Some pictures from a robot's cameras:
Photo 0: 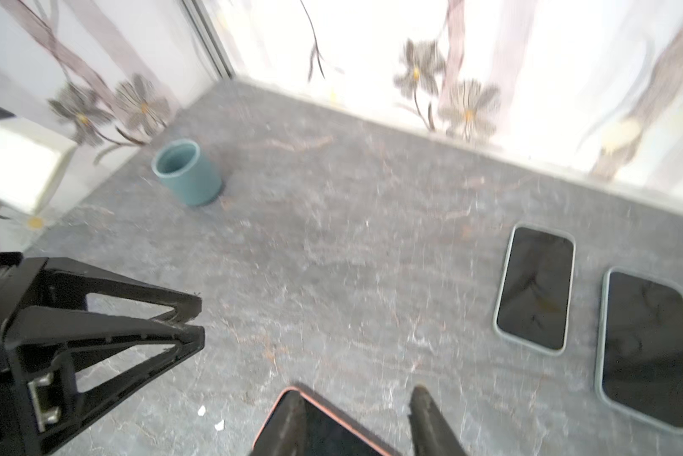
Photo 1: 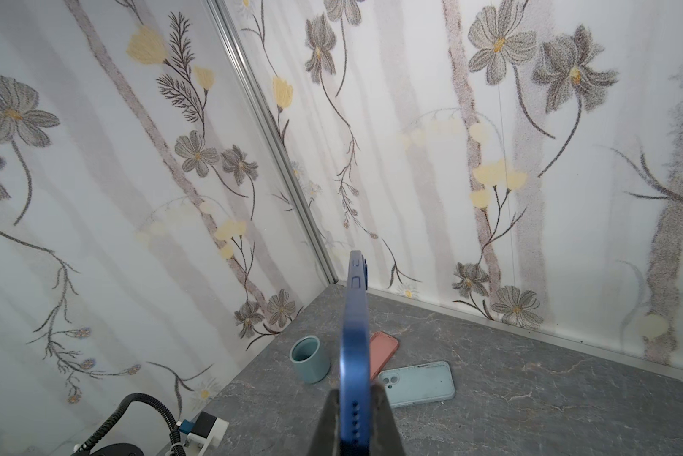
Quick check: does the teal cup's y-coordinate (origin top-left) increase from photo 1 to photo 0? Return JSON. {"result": "no"}
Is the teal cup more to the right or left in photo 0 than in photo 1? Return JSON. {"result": "left"}
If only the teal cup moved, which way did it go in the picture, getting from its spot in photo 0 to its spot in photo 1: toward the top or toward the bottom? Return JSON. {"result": "toward the bottom"}
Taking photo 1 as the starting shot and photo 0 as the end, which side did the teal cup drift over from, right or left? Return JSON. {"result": "right"}
